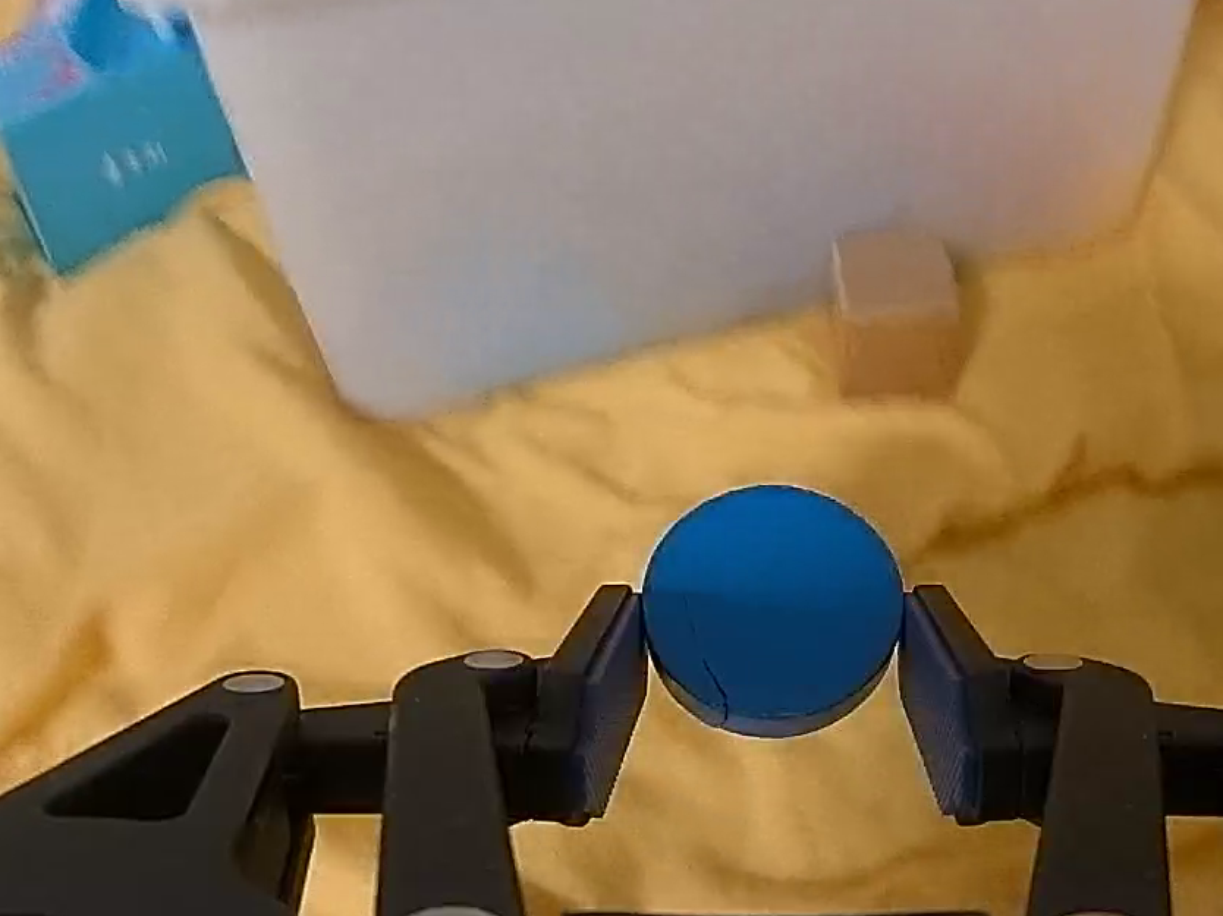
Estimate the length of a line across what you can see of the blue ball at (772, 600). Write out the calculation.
Physical size: about 3.5 cm
Edges: (760, 487), (787, 736)
Size in pixels = sqrt((787 - 760)^2 + (736 - 487)^2) = 250 px
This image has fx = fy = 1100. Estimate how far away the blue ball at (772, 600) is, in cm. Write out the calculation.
Depth = focal length * physical size / size in pixels = 1100 * 3.5 / 250 = 15.4 cm
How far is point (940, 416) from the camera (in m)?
0.26
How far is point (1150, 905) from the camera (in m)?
0.06
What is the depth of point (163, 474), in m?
0.24
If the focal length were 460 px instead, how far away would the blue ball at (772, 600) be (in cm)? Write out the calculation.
Depth = focal length * physical size / size in pixels = 460 * 3.5 / 250 = 6.4 cm
